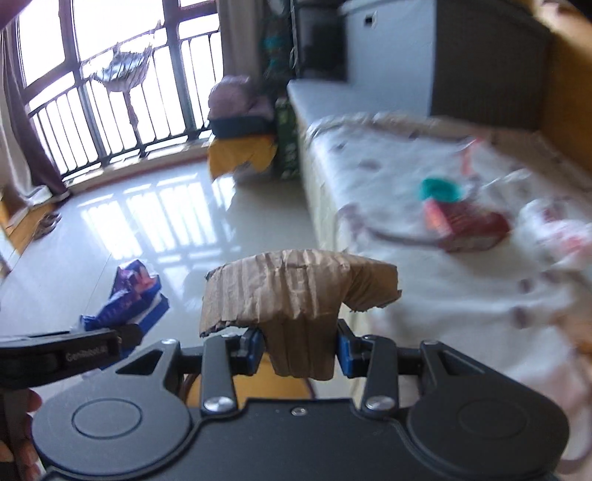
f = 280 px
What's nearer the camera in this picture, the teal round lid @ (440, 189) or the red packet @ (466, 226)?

The red packet

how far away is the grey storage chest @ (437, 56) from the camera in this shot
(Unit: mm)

361mm

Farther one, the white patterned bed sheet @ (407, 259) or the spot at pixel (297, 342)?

The white patterned bed sheet @ (407, 259)

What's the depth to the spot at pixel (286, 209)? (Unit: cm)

124.2cm

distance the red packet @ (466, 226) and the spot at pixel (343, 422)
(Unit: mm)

220mm

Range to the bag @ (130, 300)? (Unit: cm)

19.6cm

